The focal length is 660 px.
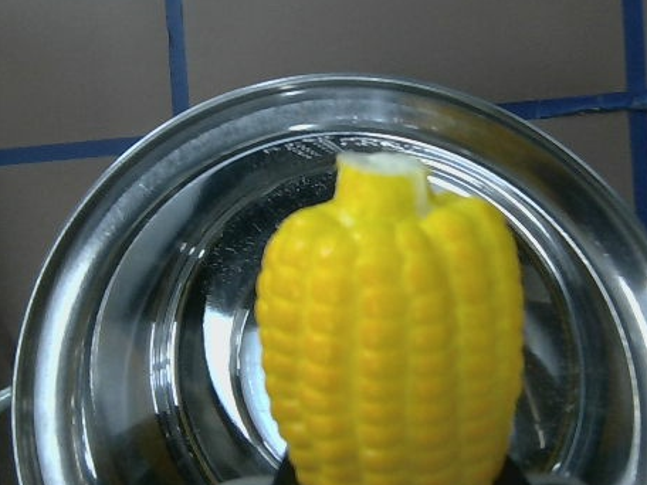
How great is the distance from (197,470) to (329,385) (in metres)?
0.224

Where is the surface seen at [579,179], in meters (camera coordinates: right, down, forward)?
(0.084, -0.021, 0.214)

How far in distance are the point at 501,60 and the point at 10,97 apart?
28.2cm

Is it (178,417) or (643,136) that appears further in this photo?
(643,136)

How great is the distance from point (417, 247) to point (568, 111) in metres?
0.263

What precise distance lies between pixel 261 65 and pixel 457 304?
0.281 m

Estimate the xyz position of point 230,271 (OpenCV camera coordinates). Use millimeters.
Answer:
(-44, 14, 312)

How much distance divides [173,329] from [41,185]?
14.5 cm

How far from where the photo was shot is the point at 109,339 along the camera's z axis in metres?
0.268

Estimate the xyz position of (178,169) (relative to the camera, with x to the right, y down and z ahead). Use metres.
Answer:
(-0.054, -0.027, 0.246)

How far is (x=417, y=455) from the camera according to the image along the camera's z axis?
0.365 feet

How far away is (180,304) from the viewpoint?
30.6 centimetres

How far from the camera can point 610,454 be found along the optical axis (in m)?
0.234

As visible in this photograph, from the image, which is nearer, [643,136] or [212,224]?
[212,224]

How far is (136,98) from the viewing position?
14.75 inches

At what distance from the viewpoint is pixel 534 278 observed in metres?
0.261

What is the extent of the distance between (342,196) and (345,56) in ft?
0.841

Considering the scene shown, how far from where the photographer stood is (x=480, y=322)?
0.360ft

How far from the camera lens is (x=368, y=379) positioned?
10.7 cm

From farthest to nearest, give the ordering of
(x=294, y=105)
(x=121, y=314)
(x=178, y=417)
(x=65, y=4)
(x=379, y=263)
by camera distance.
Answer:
(x=65, y=4)
(x=178, y=417)
(x=121, y=314)
(x=294, y=105)
(x=379, y=263)

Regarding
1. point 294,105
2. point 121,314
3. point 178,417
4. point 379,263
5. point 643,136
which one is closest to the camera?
point 379,263

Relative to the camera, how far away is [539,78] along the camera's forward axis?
1.109 feet
